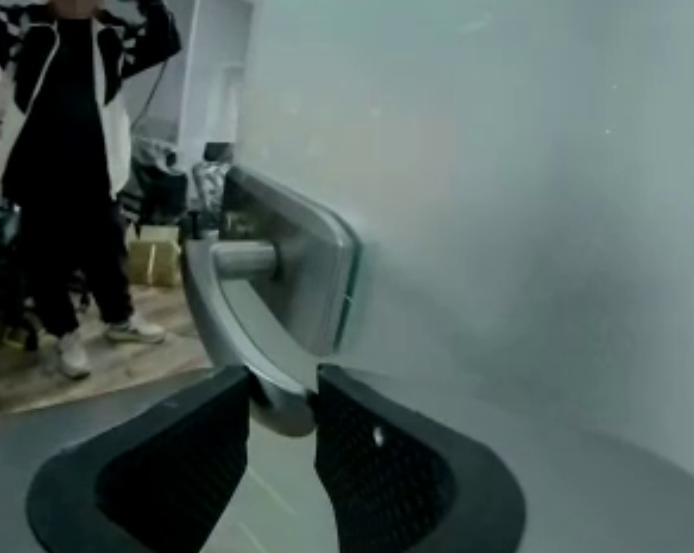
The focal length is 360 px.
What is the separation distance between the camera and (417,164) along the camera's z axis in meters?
0.150

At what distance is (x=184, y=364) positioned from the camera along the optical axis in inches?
55.07

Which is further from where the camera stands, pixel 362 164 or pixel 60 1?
pixel 60 1

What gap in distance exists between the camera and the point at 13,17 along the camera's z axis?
2.036 feet

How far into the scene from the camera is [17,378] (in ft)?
3.258

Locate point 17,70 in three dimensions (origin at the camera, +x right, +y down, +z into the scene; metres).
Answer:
(-0.976, -0.582, 0.669)

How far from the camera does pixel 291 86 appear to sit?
191 millimetres

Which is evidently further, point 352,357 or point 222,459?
point 352,357

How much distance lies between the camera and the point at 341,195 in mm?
170

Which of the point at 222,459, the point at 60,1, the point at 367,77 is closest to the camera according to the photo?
the point at 222,459

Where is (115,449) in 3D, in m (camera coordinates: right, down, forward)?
(-0.045, 0.038, 0.063)

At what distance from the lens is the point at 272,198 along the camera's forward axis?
0.624 feet

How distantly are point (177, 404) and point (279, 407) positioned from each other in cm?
3.6

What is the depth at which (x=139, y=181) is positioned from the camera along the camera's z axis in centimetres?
186.1

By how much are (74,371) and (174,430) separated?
4.676ft

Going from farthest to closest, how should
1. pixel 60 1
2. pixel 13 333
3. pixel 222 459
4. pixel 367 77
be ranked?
pixel 13 333 > pixel 60 1 > pixel 367 77 > pixel 222 459

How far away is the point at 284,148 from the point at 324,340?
0.369 ft

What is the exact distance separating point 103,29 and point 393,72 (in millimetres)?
1306

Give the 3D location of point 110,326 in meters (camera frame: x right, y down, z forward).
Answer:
(-0.984, 0.256, 1.344)

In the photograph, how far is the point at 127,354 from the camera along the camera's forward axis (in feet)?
4.352

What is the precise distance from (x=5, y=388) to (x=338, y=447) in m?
1.480

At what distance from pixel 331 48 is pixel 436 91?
6.4 centimetres
